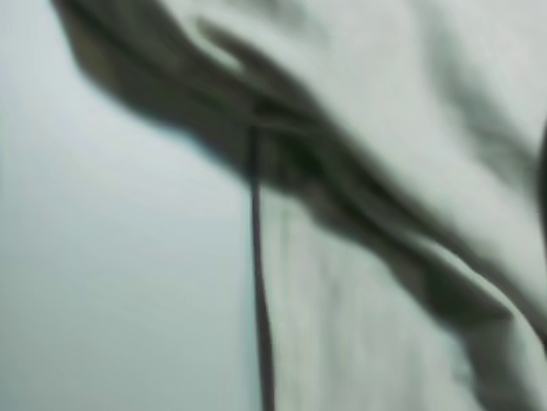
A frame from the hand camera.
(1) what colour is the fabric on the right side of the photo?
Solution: the fabric is a pale greyish white.
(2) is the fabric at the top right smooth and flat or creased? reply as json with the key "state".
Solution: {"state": "creased"}
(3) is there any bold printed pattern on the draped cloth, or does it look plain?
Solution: the cloth looks plain, with no bold printed pattern on it.
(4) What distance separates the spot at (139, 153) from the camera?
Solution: 0.239 metres
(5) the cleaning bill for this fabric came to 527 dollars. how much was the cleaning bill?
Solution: the cleaning bill was 527 dollars.
